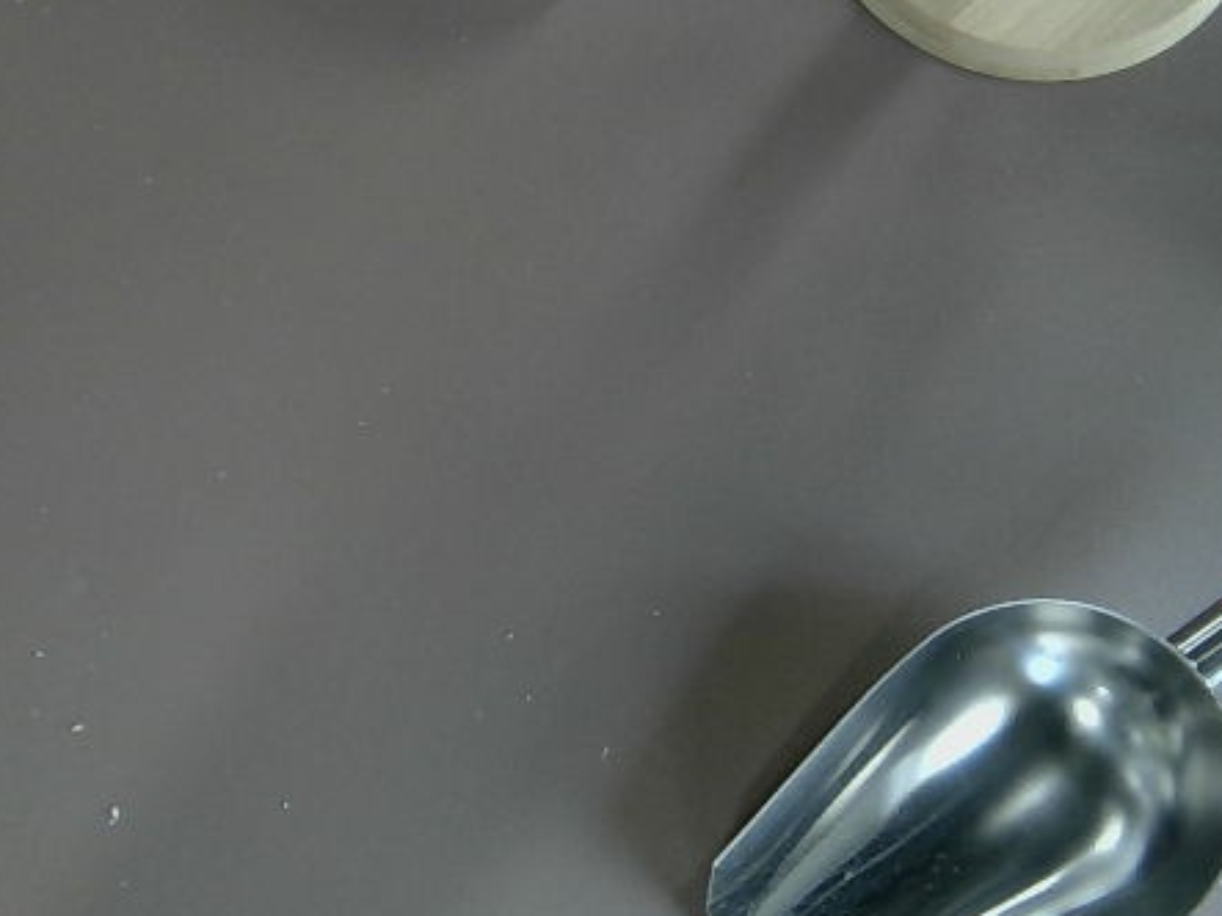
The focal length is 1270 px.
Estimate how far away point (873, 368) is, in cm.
39.0
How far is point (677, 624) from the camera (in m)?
0.38
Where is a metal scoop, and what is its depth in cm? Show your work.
Location: (1022, 809)
Edges: (1051, 602), (1199, 898)
Size in the image = √((1199 − 1051)² + (898 − 602)²) = 331 px
Physical size ≈ 8.4 cm
Depth = focal length × physical size / size in the image = 1270 × 8.4 / 331 = 32.2 cm
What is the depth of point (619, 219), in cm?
39.6
